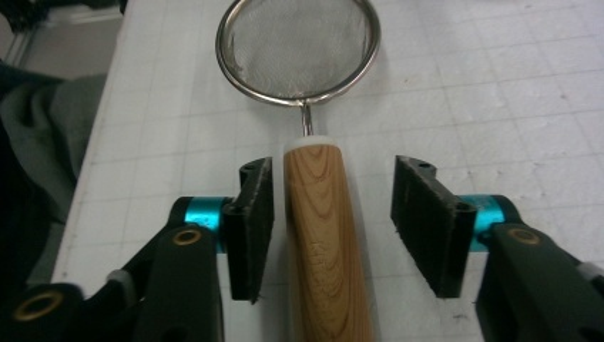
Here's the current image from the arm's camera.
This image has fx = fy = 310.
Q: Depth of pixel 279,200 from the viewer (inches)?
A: 4.7 in
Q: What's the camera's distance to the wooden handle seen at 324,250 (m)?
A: 0.092 m
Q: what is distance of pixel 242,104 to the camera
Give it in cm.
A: 14.9 cm
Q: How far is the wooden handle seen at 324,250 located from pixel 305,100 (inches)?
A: 1.9 in
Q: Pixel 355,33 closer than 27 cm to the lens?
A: yes
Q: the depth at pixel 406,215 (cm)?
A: 8.5 cm
